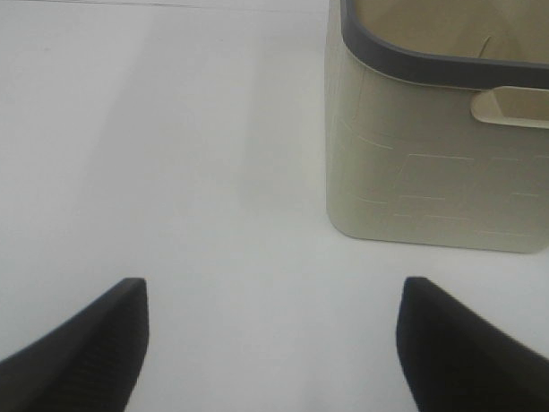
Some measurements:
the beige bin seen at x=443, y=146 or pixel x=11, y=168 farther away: pixel x=11, y=168
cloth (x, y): not found
